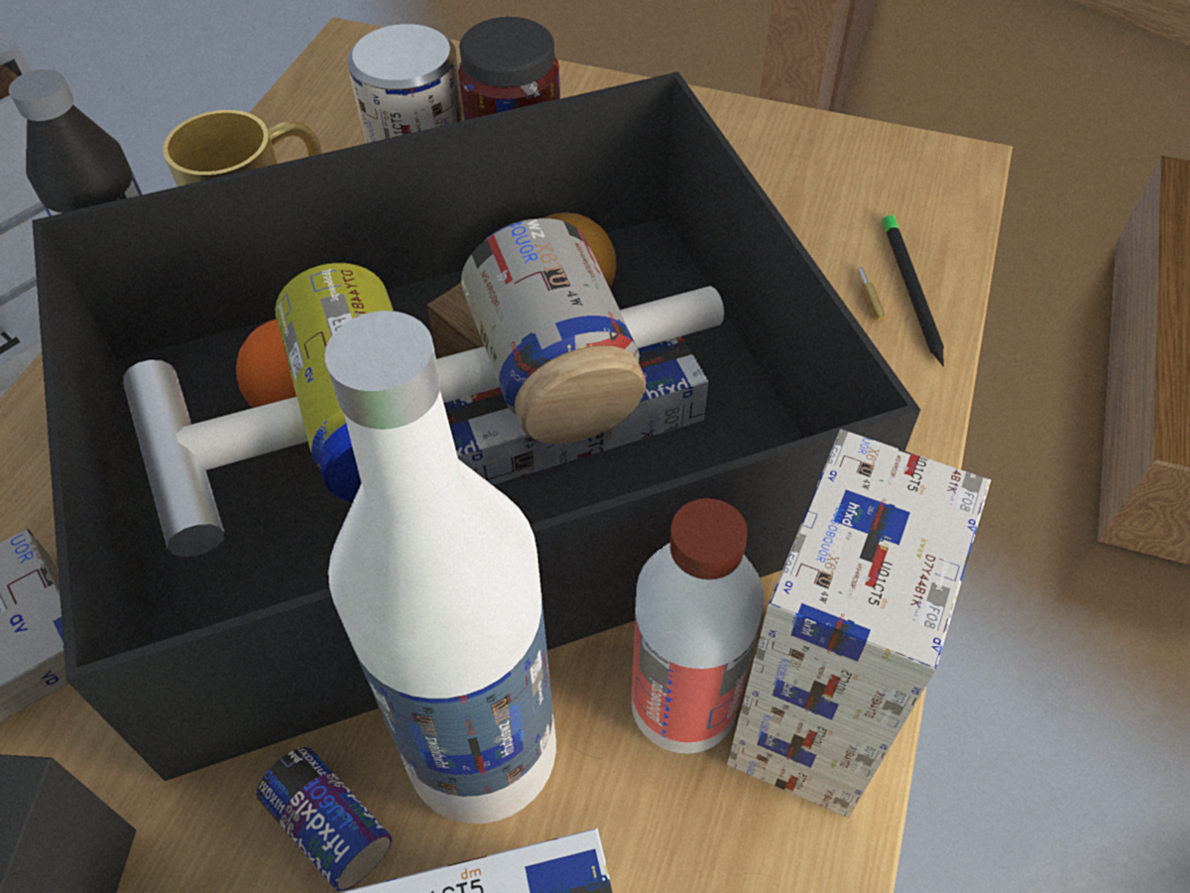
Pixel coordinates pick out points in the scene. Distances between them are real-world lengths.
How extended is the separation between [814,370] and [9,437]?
497 mm

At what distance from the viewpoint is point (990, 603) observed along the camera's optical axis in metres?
1.619

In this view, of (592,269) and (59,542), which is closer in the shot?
(59,542)

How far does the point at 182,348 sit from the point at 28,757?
32.9 cm

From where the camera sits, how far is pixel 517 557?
372 millimetres

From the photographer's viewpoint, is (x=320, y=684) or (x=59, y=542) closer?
(x=59, y=542)

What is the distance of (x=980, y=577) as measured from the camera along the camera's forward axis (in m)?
1.647

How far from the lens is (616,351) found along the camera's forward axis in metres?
0.547

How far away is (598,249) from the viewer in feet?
2.196

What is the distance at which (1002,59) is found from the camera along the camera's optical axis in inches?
97.68

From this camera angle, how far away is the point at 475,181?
68.4 centimetres

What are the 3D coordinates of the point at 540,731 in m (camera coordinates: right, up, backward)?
(-0.024, -0.128, -0.473)

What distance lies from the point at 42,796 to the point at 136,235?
0.337 metres

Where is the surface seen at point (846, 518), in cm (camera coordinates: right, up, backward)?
(9.9, -2.8, -41.5)

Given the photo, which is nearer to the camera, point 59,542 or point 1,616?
point 59,542

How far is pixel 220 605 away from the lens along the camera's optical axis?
0.581 m

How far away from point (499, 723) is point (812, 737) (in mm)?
140
